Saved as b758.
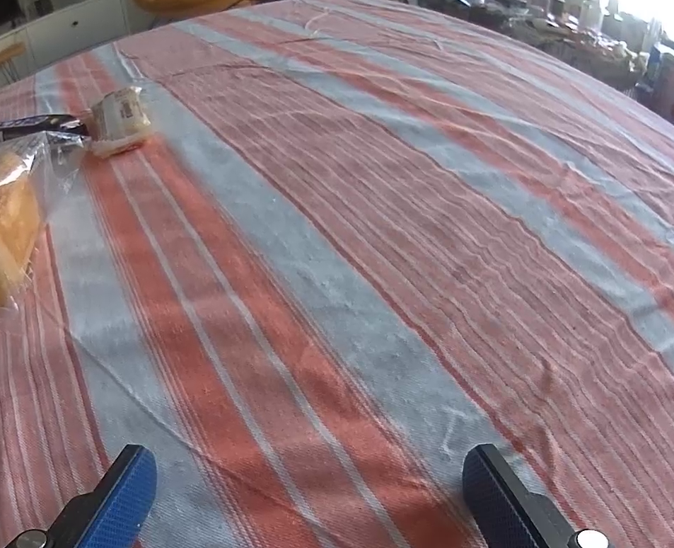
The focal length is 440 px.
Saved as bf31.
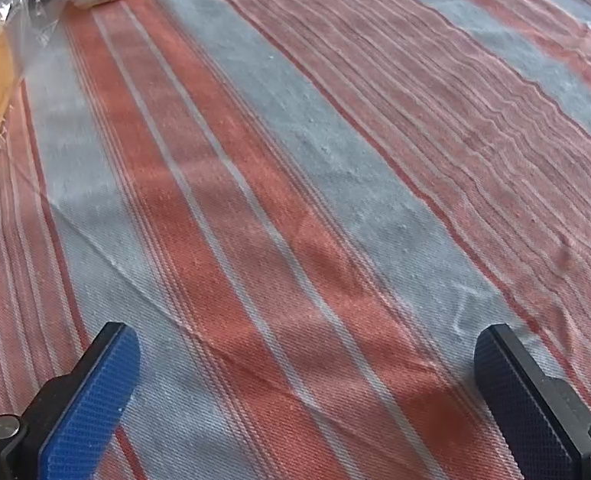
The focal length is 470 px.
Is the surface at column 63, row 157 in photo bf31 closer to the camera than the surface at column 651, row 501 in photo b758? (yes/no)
No

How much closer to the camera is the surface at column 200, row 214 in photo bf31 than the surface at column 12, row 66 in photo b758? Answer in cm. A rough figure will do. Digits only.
165

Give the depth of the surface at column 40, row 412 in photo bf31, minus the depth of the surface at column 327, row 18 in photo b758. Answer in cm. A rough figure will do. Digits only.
-39

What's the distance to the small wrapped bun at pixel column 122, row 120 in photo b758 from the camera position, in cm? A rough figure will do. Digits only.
23

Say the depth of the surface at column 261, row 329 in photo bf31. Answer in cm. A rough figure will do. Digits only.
12

